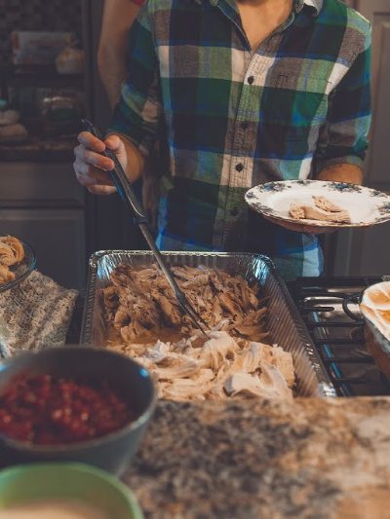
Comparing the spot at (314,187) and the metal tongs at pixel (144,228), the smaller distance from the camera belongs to the metal tongs at pixel (144,228).
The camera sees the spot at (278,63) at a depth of 186cm.
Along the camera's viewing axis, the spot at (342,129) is 193cm out.
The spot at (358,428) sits 108cm from the camera.
